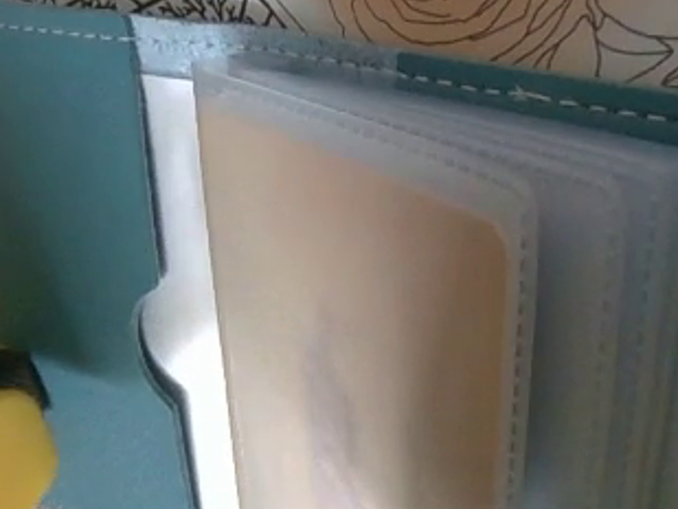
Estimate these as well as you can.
Input: I need to know if the pale credit card at [369, 391] is closer than 7 centimetres to the camera.
Output: No.
Input: How far does the spot at pixel [207, 428] lie from the point of view of this shot?
Output: Its depth is about 14.1 centimetres.
Input: Estimate the camera's range to the spot at pixel [110, 102].
Output: Somewhere near 12.5 centimetres.
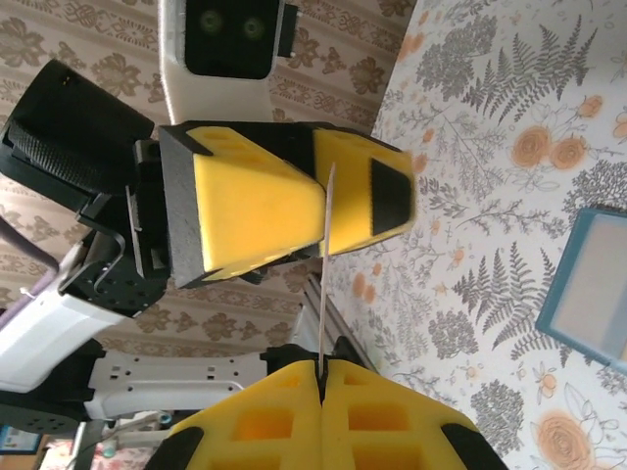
Input: I need to know if the spot at pixel [26, 111] is closer than 10 centimetres to the camera.
Output: No.
Input: How far does the spot at pixel [315, 340] lie from the point of view of this shot?
Output: Its depth is about 71.7 centimetres.
Input: Estimate the camera's range to the spot at pixel [486, 324].
Output: Somewhere near 36.5 centimetres.
